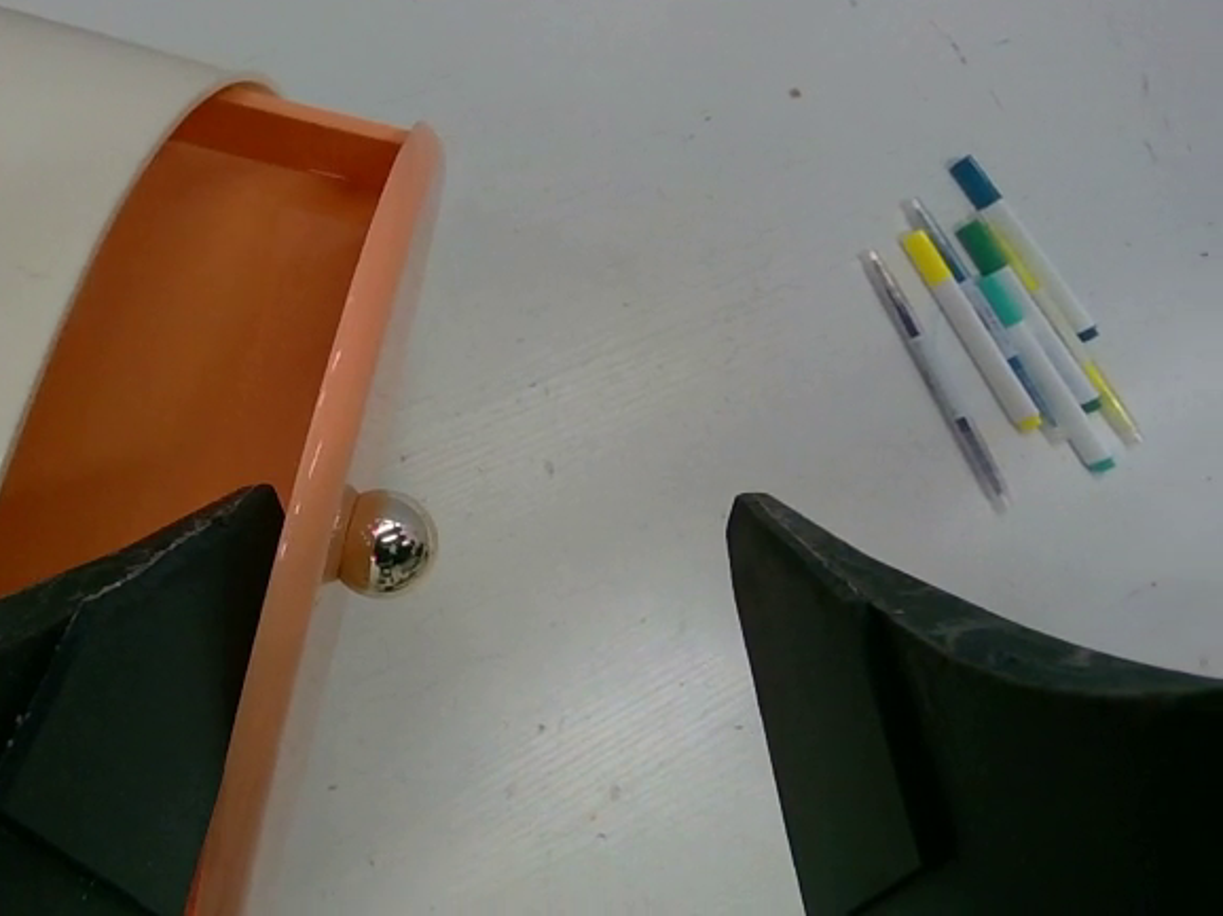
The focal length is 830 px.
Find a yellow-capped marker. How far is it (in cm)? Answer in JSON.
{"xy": [959, 312], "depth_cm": 44.7}
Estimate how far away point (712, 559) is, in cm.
40.3
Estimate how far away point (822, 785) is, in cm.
10.4
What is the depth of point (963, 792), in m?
0.070
